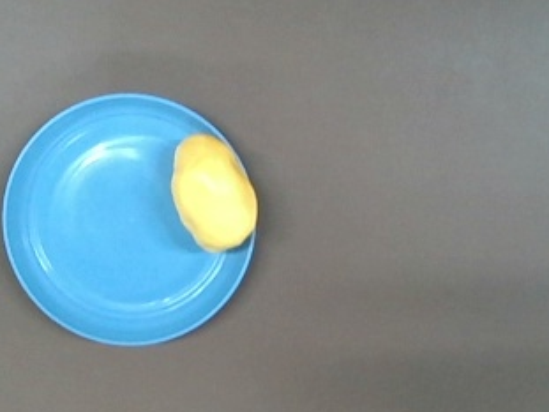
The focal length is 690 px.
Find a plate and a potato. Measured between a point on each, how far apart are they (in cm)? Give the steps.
Plate: pixel (96, 236), depth ≈ 55.8 cm
Potato: pixel (210, 193), depth ≈ 50.1 cm
Gap in the image plane ≈ 9.8 cm
Depth gap = 55.8 − 50.1 = 5.7 cm
Total distance = √(gap in the image plane² + depth gap²) = √(9.8² + 5.7²) = 11.3 cm
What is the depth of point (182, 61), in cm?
54.9
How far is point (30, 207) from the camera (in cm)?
55.0
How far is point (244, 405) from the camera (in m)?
0.578
